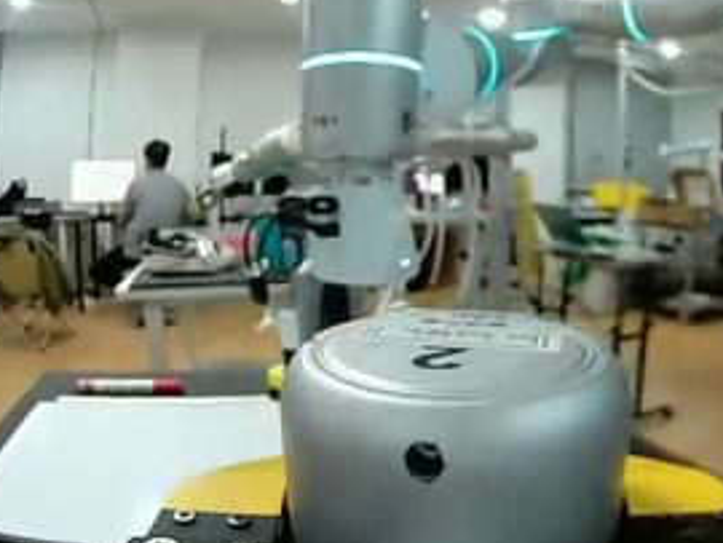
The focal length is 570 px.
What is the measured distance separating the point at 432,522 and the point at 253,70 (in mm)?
4986

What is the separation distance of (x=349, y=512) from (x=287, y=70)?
498.3cm

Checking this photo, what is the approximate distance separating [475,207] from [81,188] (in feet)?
11.313

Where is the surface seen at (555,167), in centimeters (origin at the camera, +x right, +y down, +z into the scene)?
(165.2, -89.0, 459.6)

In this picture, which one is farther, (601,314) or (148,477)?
(601,314)

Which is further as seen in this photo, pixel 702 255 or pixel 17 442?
pixel 702 255

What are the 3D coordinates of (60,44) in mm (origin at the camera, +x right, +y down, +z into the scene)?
(-2875, -1962, 4409)

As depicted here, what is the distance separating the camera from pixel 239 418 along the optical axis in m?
0.602

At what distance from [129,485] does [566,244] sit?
90.21 inches

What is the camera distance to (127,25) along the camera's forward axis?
4397 millimetres

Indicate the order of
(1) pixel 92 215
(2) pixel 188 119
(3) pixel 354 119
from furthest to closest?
1. (2) pixel 188 119
2. (1) pixel 92 215
3. (3) pixel 354 119

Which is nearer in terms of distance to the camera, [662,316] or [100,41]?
[662,316]

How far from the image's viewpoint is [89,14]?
4.219 meters

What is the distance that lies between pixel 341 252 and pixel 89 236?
14.964ft

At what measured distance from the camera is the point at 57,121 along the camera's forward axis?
450.0cm

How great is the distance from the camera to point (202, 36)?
4523 mm

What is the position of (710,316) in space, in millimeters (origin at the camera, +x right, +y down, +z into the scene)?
(2645, 406, 3755)

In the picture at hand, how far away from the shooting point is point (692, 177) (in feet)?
12.440

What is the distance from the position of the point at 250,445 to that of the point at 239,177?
126.8cm

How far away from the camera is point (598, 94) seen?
4561 millimetres

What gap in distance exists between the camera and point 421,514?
0.065m

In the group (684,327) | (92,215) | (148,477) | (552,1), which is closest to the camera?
(148,477)

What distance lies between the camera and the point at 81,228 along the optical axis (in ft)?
14.183
